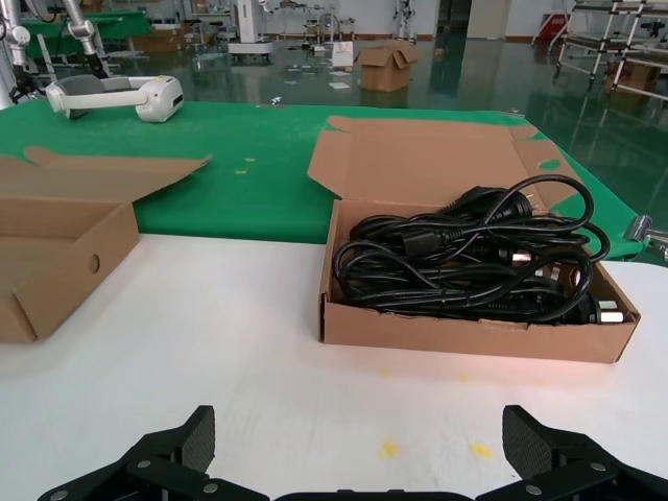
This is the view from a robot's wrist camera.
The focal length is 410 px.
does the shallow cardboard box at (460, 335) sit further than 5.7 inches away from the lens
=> yes
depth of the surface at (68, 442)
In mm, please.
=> about 265 millimeters
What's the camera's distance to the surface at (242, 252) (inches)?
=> about 18.1 inches
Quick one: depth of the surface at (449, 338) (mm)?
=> about 319 millimeters
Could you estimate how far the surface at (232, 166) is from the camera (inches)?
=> about 25.2 inches
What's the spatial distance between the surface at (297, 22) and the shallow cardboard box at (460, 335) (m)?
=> about 7.076 meters
